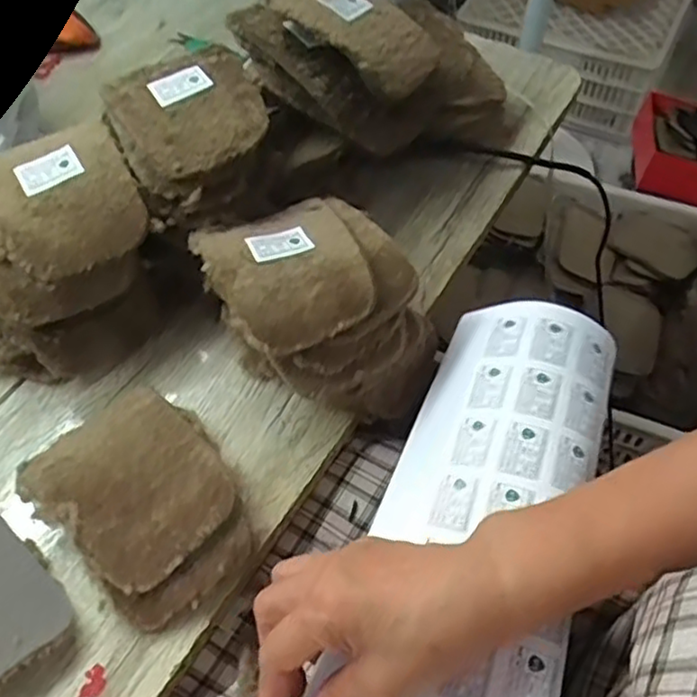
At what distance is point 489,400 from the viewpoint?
41.6cm

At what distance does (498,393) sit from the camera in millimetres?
416

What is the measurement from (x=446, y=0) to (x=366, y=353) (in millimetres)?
1517

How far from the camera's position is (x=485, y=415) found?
16.08 inches

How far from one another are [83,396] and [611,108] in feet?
4.212

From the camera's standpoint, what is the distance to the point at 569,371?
41.7 cm

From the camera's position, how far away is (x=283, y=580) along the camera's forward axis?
0.347 meters

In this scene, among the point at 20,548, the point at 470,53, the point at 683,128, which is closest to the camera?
the point at 20,548

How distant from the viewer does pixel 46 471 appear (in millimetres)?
412

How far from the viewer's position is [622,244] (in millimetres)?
1004

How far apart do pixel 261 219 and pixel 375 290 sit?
0.120 m

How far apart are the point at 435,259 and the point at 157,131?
0.226 metres

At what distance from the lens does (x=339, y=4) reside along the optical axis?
49.8 centimetres

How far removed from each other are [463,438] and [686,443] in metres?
0.124

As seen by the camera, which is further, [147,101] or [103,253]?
[147,101]

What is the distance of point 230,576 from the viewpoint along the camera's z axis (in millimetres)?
378

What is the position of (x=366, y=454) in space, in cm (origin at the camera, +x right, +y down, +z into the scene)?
(1.2, 7.1, 45.3)

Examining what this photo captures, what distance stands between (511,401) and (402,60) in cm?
27.1

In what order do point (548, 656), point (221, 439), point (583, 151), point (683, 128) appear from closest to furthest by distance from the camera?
point (548, 656) → point (221, 439) → point (683, 128) → point (583, 151)

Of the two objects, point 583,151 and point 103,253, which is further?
point 583,151

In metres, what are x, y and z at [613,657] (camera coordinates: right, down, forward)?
(0.140, 0.163, 0.354)

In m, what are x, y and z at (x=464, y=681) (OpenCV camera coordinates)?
(0.056, 0.162, 0.326)

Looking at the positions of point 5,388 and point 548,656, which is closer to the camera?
point 548,656
